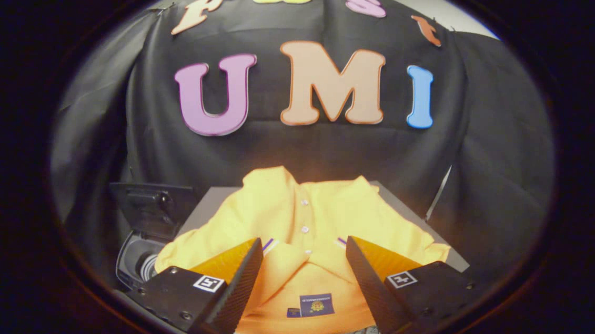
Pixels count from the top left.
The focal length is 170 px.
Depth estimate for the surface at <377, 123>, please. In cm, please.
That's 55 centimeters.
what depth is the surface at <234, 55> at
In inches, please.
About 16 inches.
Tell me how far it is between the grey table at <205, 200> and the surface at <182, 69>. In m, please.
Straight line: 0.54 meters.
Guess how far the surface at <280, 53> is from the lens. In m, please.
Around 0.43 meters.
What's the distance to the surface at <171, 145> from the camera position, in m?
Somewhere near 0.54 meters.
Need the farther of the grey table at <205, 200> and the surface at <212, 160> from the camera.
The surface at <212, 160> is the more distant one.
